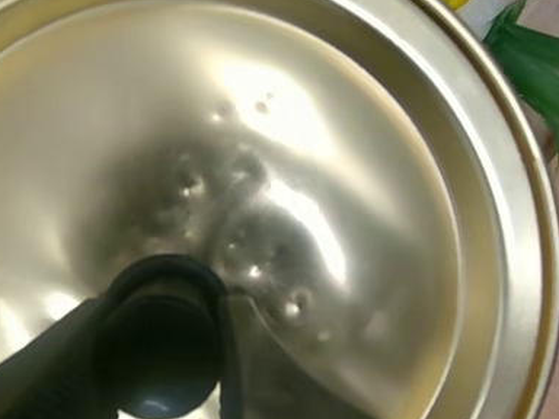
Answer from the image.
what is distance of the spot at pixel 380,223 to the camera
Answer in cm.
15.4 centimetres.
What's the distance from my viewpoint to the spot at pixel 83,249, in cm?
14.8 centimetres.
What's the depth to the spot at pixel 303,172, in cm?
15.2 centimetres.
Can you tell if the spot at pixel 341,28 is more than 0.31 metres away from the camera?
No.
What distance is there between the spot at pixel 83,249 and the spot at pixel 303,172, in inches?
2.4 inches.
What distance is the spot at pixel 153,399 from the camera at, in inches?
4.3 inches.
